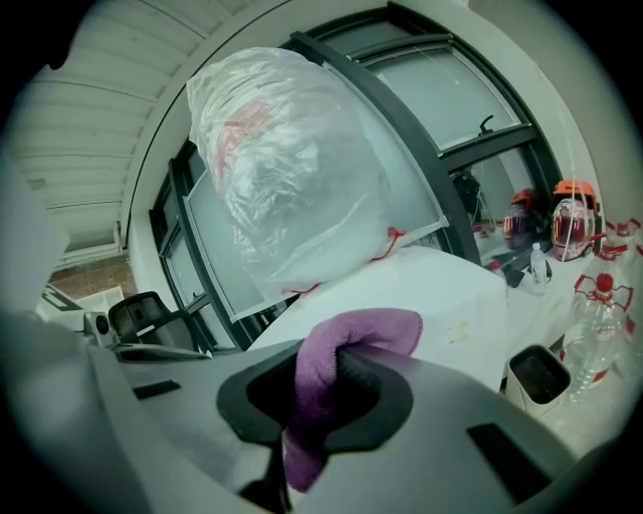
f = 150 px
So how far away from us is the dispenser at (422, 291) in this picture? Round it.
12 cm
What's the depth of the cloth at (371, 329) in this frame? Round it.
7 cm
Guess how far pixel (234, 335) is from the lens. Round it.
110 cm
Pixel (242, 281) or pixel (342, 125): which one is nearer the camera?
pixel (342, 125)
